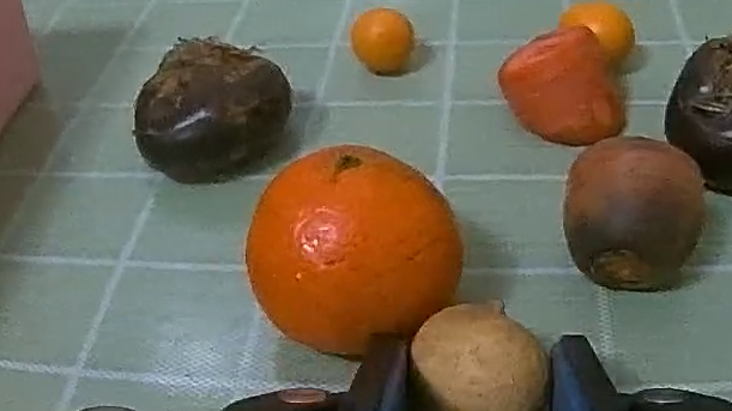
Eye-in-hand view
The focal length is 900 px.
For a robot that picked up the small tan round fruit near (479, 373), which way would it carry it to reach the brown fruit near (633, 211), left or right in the frame?
Right.
Relative to the camera, is the small tan round fruit near (479, 373) closer or farther than the red-orange fruit near (561, 85)?
Closer.
Which direction in the image, down or up, should the brown fruit near (633, 211) be moved toward the red-orange fruit near (561, 85)?
Up.
If someone slid the red-orange fruit near (561, 85) over to the small tan round fruit near (479, 373), would it travel up or down in the frame?
Down.
Is the gripper opening of 0.5 inches too narrow to fit around the brown fruit near (633, 211)?
Yes.
